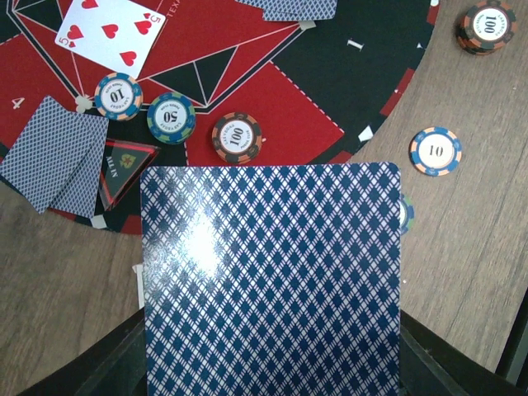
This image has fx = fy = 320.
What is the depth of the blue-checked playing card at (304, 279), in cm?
7.2
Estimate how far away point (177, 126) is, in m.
0.26
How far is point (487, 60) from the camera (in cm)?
26.2
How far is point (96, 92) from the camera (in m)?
0.27
